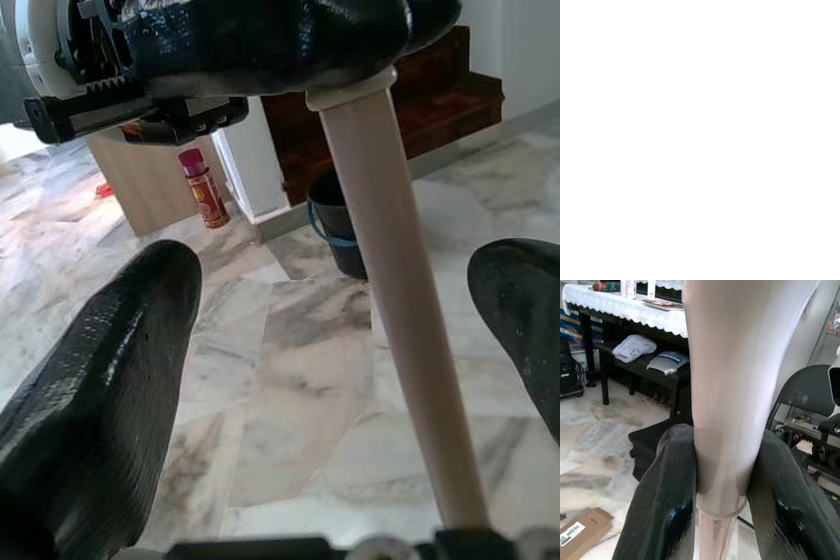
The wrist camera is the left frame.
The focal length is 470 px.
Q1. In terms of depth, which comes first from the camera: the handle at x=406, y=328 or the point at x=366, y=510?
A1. The handle at x=406, y=328 is nearer the lens.

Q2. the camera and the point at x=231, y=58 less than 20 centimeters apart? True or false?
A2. True.

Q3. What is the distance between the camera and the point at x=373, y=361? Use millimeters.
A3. It's roughly 1163 millimeters from the lens.

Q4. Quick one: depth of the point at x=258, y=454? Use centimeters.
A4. The point at x=258, y=454 sits about 105.1 centimeters away.

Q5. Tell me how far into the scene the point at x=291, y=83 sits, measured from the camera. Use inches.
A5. That's 3.9 inches.

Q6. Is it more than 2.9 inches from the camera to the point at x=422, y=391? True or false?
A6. True.

